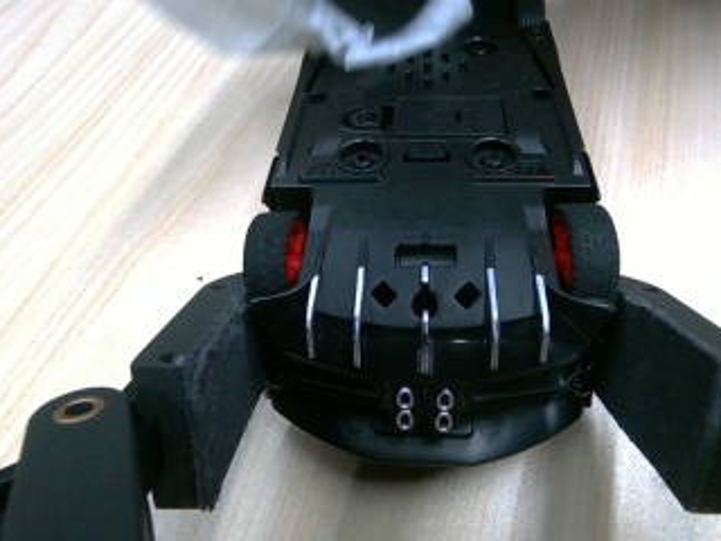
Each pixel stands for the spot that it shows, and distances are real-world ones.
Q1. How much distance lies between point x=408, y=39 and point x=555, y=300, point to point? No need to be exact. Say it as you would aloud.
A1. Sixty-seven millimetres.

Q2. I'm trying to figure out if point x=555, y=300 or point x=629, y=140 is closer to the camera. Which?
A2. Point x=555, y=300.

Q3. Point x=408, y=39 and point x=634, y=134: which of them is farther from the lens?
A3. Point x=634, y=134.

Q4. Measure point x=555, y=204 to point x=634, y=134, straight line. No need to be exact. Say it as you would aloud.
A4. Eighty-four millimetres.

